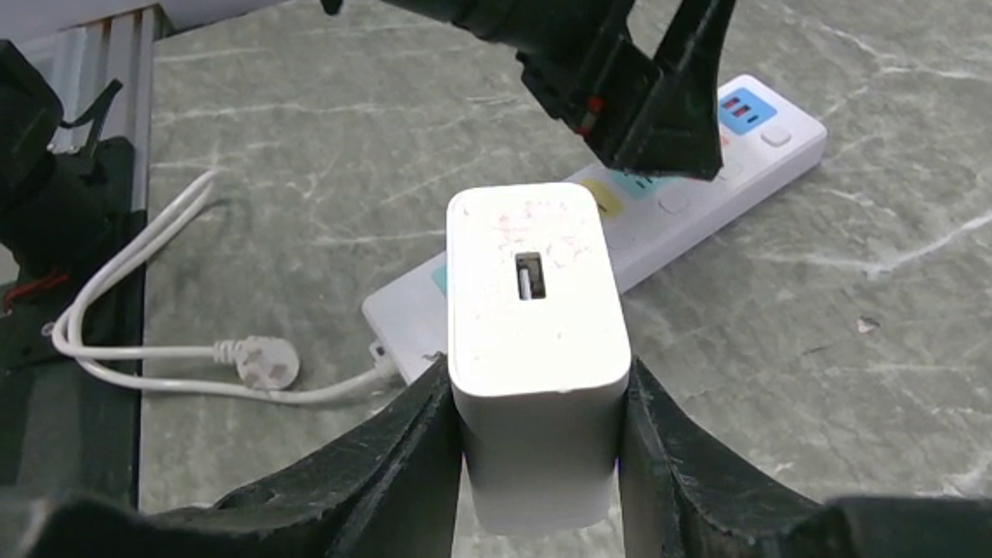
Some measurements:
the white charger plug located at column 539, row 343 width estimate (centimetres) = 3.1
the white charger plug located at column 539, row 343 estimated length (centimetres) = 7.7
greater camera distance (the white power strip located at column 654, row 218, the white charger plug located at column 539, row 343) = white power strip
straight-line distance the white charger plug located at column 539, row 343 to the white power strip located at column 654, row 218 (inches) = 11.7
